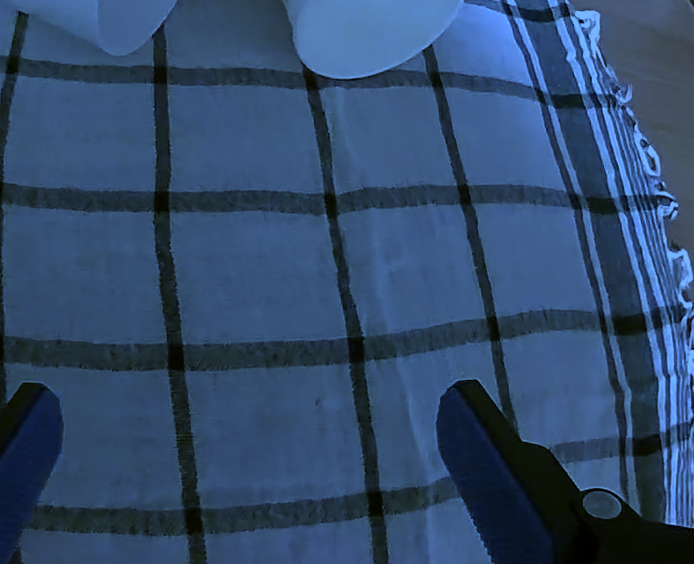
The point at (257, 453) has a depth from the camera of 171 mm.
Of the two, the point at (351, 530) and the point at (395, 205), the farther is the point at (395, 205).
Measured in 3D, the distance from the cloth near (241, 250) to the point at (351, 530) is 101 mm.
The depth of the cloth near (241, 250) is 186 mm.
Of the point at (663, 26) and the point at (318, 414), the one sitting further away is the point at (663, 26).
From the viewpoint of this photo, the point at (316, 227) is 197 mm away.
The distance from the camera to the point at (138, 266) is 174 mm.
